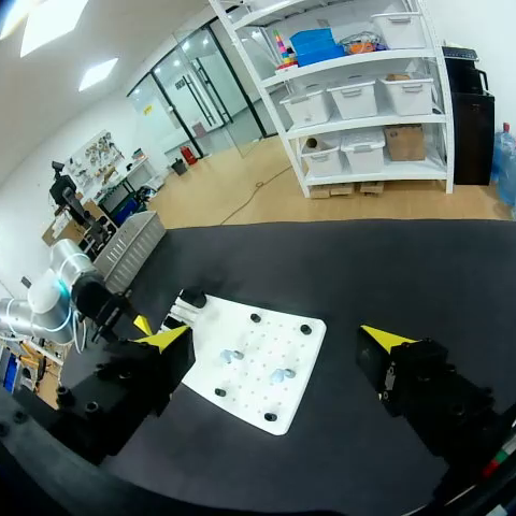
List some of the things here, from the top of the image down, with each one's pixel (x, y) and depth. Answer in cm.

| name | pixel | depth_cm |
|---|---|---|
| white plastic bin | [413, 96] | 87.9 |
| white plastic bin | [354, 97] | 106.9 |
| white plastic bin | [310, 106] | 122.9 |
| white storage shelf | [386, 116] | 107.2 |
| brown cardboard box | [404, 143] | 129.0 |
| white plastic bin | [363, 148] | 132.2 |
| white plastic bin | [329, 161] | 151.9 |
| white storage shelf | [431, 168] | 126.7 |
| grey plastic crate | [122, 259] | 52.1 |
| white pegboard | [256, 364] | 27.2 |

